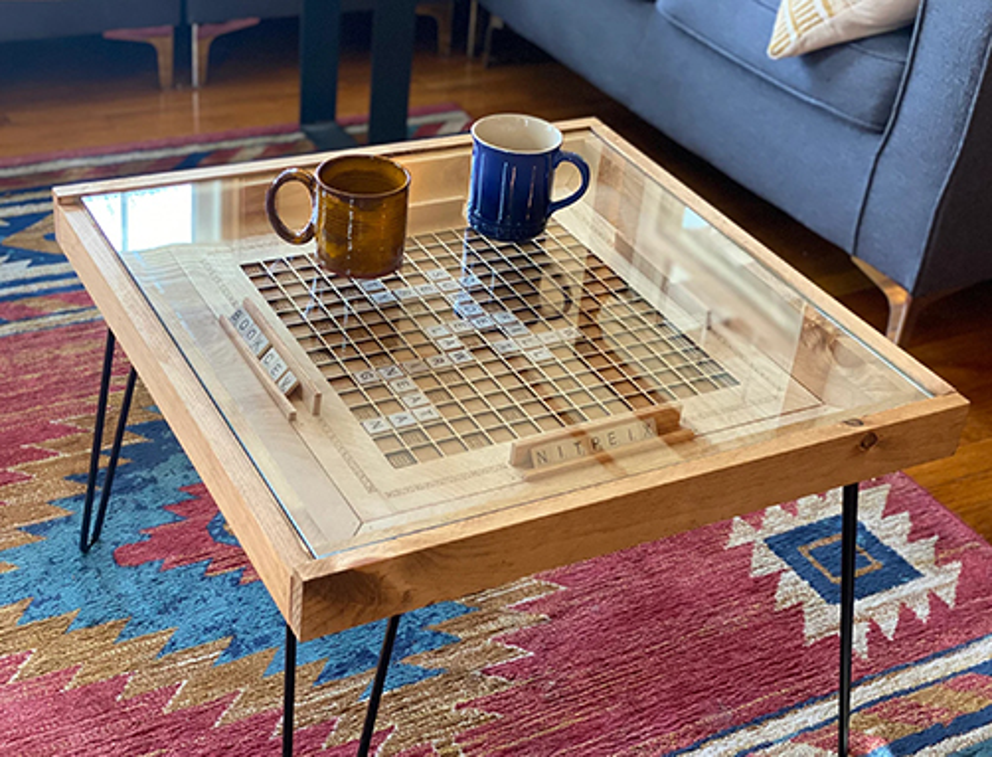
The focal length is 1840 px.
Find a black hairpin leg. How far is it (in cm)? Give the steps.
Position in the image: (99, 445)
Endpoints: (85, 552), (113, 335)
Size in pixels = √((113 - 85)² + (552 - 335)²) = 219 px
Real size ≈ 20.9 cm
Distance from the camera = focal length · real size / size in pixels = 1840 · 20.9 / 219 = 175.6 cm
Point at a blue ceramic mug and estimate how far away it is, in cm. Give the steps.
Position in the image: (516, 176)
Endpoints: (504, 240), (528, 117)
Size in pixels = √((528 - 504)² + (240 - 117)²) = 125 px
Real size ≈ 11.0 cm
Distance from the camera = focal length · real size / size in pixels = 1840 · 11.0 / 125 = 161.9 cm
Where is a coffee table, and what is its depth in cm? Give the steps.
Position in the image: (491, 380)
Endpoints: (111, 348), (965, 412)
Size in pixels = √((965 - 111)² + (412 - 348)²) = 856 px
Real size ≈ 68.1 cm
Distance from the camera = focal length · real size / size in pixels = 1840 · 68.1 / 856 = 146.4 cm
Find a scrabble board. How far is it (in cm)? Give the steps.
Position in the image: (485, 342)
Endpoints: (279, 319), (734, 378)
Size in pixels = √((734 - 279)² + (378 - 319)²) = 459 px
Real size ≈ 37.6 cm
Distance from the camera = focal length · real size / size in pixels = 1840 · 37.6 / 459 = 150.7 cm
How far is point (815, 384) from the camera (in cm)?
150.2
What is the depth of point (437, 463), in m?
1.382
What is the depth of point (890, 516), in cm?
192.3
